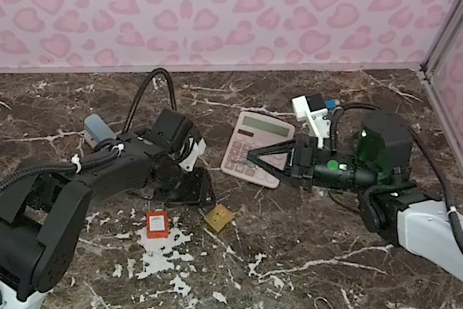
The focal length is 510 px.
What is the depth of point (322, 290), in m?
0.89
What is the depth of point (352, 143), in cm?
73.9
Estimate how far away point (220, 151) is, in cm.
107.5
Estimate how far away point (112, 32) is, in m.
1.19
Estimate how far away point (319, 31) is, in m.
1.20
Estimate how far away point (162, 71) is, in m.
0.89
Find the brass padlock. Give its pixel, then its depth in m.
(219, 217), 0.968 m
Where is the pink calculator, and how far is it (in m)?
(253, 131), 1.080 m
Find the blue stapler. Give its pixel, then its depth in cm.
(97, 130), 104.4 cm
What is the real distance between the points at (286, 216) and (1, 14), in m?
0.75
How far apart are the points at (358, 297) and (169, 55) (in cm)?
66.0
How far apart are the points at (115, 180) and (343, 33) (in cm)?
76.2
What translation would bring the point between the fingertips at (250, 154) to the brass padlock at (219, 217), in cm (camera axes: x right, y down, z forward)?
-2.9, 13.2, 16.5
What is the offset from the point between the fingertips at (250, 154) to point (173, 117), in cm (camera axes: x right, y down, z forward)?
-11.8, -5.8, 3.3
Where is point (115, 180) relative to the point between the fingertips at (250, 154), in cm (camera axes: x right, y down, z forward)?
-20.0, 2.6, -12.2
